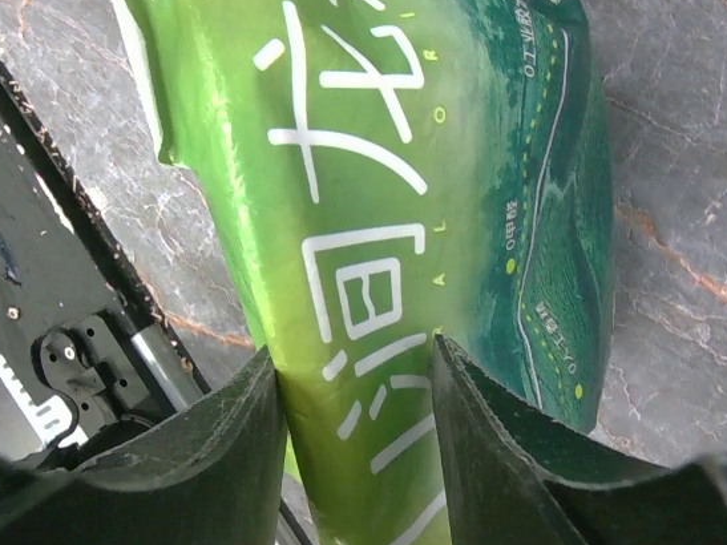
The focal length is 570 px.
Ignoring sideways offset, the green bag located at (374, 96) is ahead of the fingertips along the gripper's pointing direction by 3.1 centimeters.
